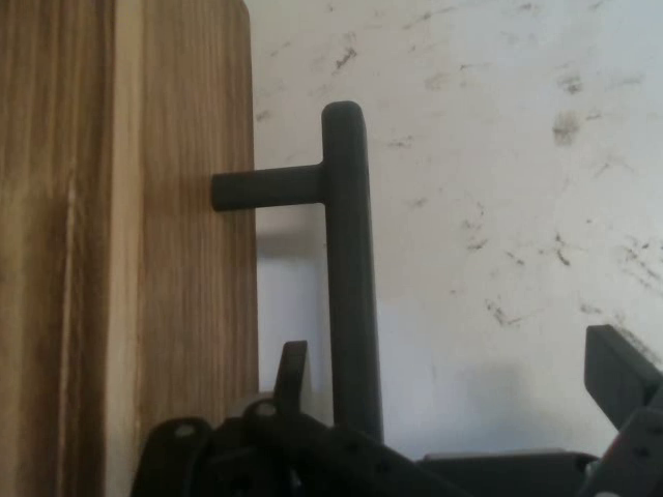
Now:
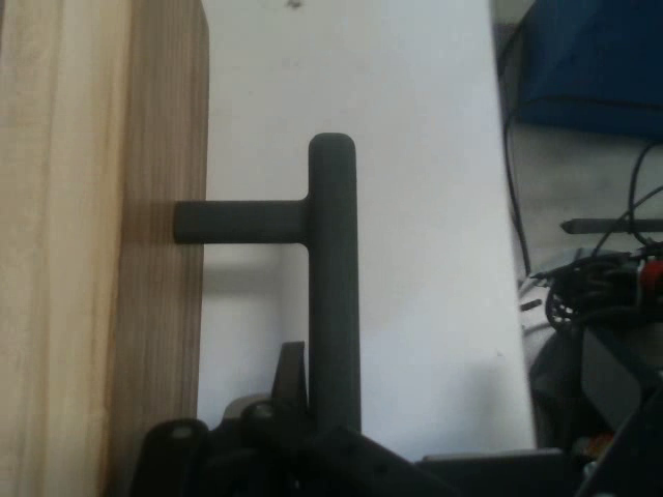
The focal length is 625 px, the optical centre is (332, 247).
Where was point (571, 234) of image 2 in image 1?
out of view
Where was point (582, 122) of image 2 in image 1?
out of view
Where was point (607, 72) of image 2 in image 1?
out of view
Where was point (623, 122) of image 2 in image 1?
out of view
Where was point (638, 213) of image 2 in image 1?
out of view
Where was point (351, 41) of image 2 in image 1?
out of view
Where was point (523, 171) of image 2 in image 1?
out of view
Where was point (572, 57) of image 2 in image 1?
out of view
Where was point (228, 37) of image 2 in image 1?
out of view
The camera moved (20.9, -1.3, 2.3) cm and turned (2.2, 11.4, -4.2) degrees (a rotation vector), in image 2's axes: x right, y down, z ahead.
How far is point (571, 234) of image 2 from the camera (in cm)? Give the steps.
Same point in image 1: out of view, so can't triangulate
Depth by eye ≈ 87.5 cm
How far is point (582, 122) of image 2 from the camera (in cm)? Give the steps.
Same point in image 1: out of view, so can't triangulate
Depth by eye ≈ 90.4 cm
